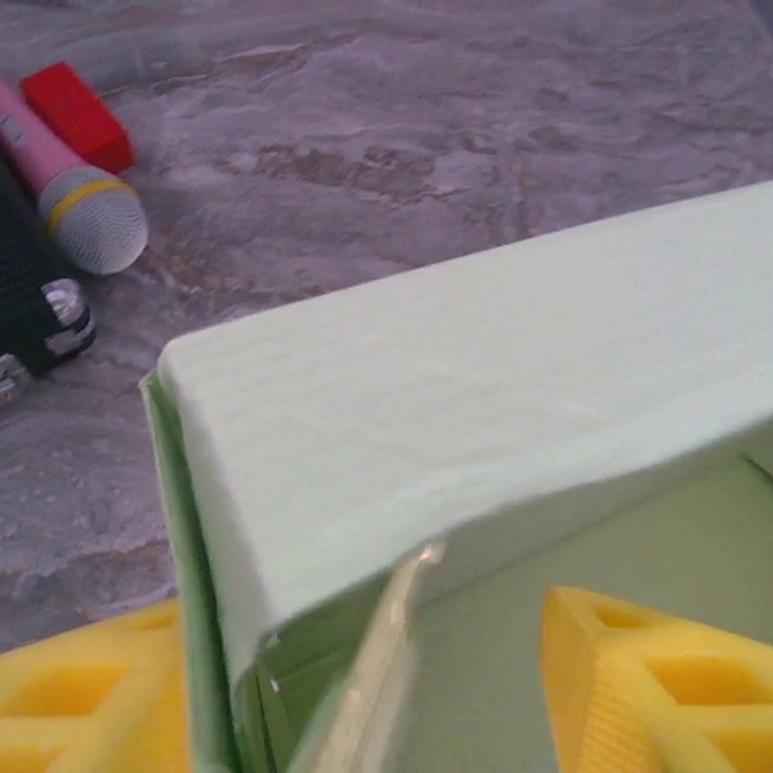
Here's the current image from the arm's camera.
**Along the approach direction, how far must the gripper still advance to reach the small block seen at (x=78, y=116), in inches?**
Looks like 12.3 inches.

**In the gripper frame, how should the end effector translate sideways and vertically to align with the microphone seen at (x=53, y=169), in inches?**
To center the microphone seen at (x=53, y=169) on the tool axis, the gripper moves 6.8 inches left and 1.3 inches up.

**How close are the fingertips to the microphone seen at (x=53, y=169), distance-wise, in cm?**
It measures 32.7 centimetres.

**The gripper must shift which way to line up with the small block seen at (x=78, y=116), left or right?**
Left.

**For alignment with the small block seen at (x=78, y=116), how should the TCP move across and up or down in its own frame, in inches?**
Move the gripper 6.8 inches left and 2.3 inches up.

